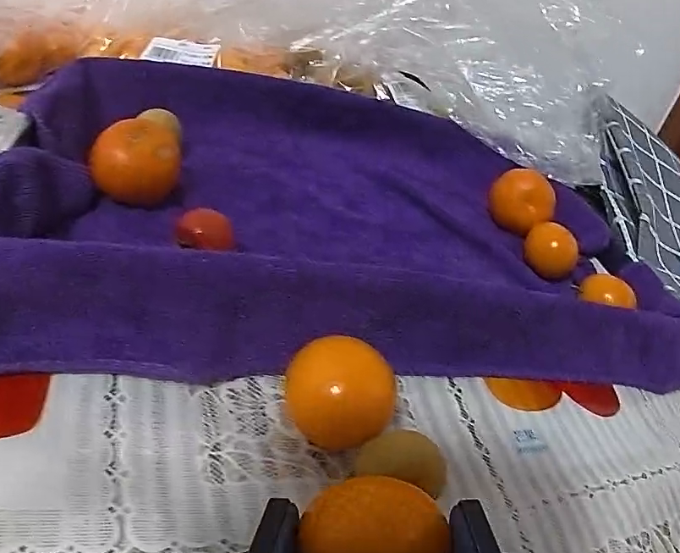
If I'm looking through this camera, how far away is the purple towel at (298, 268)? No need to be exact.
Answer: about 6 inches
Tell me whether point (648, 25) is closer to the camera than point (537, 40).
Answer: no
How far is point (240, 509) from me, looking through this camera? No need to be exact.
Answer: about 5 inches
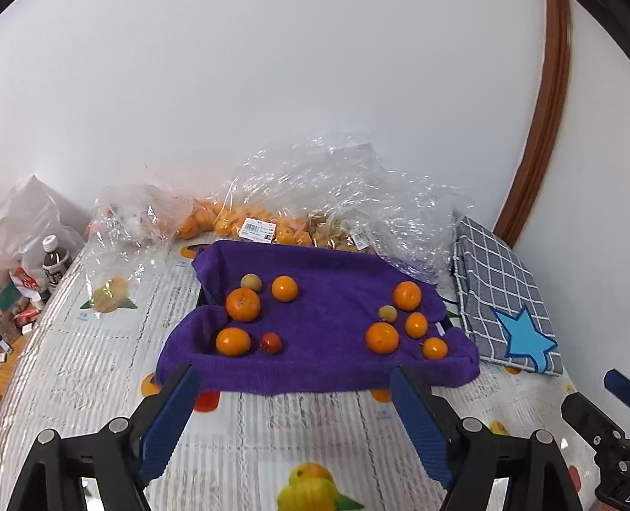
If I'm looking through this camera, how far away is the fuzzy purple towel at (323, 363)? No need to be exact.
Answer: about 10 inches
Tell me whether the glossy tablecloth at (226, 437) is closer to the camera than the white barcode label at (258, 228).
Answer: yes
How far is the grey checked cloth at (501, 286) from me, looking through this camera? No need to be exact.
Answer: about 18 inches
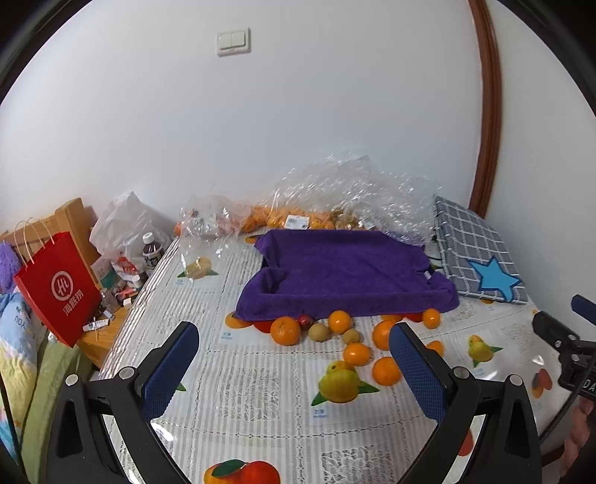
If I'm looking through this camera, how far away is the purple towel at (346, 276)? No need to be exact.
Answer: about 17 inches
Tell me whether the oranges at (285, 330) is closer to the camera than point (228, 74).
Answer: yes
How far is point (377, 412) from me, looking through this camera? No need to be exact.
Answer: about 9 inches
